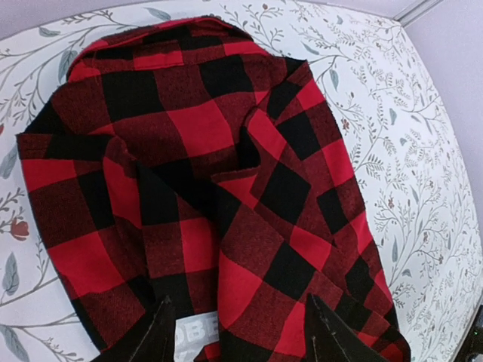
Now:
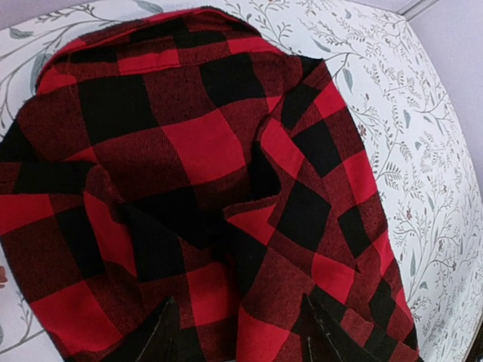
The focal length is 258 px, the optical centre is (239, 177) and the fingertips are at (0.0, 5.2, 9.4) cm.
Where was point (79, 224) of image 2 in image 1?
[97, 185]
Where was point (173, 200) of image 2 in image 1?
[173, 169]
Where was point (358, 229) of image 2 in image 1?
[336, 209]
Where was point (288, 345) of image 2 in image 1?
[261, 292]
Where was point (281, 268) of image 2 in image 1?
[253, 220]
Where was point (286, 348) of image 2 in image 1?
[259, 295]
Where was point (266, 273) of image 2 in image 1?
[240, 222]
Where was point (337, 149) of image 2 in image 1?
[317, 137]
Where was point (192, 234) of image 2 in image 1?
[188, 197]
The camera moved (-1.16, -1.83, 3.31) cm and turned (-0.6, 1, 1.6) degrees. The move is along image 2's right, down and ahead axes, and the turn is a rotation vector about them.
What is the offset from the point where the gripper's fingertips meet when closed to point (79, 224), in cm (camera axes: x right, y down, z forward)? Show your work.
In image 1: (97, 185)
Lens distortion: too large to triangulate
Depth by eye ≈ 11.3 cm
Right of the camera ≈ -8.2 cm
Down from the camera ≈ 2.4 cm
Offset = (right, down, depth) - fingertips = (-8.2, 2.4, 11.3) - (0.0, 5.2, 9.4) = (-8.2, -2.8, 1.9) cm
Would closing now pinch that exact spot? no
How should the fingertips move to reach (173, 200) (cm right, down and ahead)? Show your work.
In image 1: (173, 169)
Lens distortion: small
Without the rotation = (173, 169) rotated by (0.6, -1, -1.6) degrees = (168, 168)
Parallax in y = 168 - 200 = -32 px
Pixels from centre = 168 - 177 = -9 px
Depth = (focal length · move down - pixels from centre · move ahead) / parallax = (258 · (-1.83) - (-9) · 3.31) / (-32) = (-472.14 - (-29.79)) / (-32) = -442.35 / (-32) = 13.8 cm
Right of the camera = (x - centre x) · depth / focal length = (173 - 239) · 13.8 / 258 = -3.5 cm
Down from the camera = (y - centre y) · depth / focal length = (200 - 177) · 13.8 / 258 = 1.2 cm
Offset = (right, down, depth) - fingertips = (-3.5, 1.2, 13.8) - (0.0, 5.2, 9.4) = (-3.5, -4.0, 4.4) cm
Would closing now pinch that exact spot? no
